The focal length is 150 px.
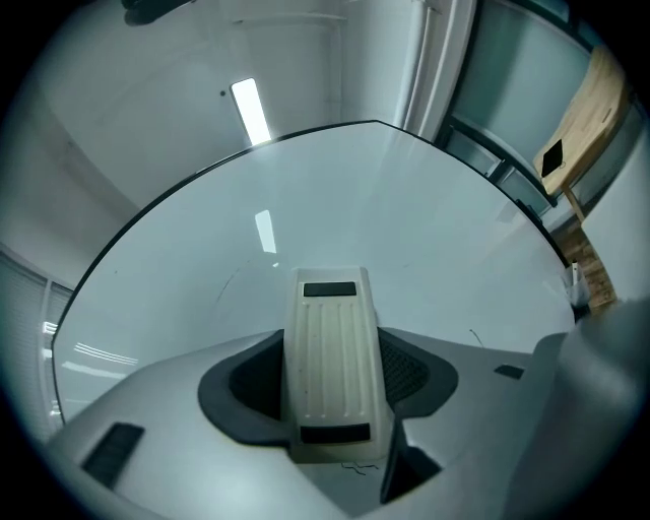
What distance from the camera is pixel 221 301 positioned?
0.335 ft

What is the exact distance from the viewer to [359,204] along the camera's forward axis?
163mm

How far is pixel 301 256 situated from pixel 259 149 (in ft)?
0.83

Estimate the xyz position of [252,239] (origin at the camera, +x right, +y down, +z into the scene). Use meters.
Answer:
(-0.068, -0.017, 0.133)

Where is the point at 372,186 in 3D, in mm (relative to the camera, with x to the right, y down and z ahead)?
(60, -93, 185)

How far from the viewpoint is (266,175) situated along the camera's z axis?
18.9cm

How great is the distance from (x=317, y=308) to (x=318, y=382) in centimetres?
3.9

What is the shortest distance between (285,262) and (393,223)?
11.4 cm

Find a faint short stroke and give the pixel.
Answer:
(474, 336)

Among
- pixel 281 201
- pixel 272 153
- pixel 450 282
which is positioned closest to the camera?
pixel 450 282

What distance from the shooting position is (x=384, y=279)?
11.8 centimetres

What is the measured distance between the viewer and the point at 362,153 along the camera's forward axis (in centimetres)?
24.1

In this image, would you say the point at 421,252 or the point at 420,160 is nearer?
the point at 421,252

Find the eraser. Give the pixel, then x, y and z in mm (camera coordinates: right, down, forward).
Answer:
[327, 397], at (1, 65, 56)

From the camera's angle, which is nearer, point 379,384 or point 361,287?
point 379,384

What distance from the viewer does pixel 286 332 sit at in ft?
0.25

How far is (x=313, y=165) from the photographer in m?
0.21

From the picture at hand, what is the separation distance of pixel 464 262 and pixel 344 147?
26.8 centimetres

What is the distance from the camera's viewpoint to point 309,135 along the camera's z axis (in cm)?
28.2
